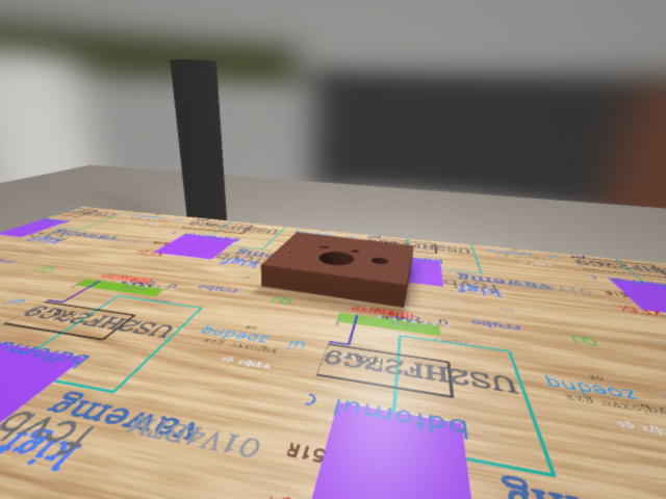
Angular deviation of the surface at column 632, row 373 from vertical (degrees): 90°
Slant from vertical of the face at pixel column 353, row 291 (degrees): 0°
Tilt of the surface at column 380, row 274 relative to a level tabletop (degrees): 0°
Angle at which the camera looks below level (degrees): 21°
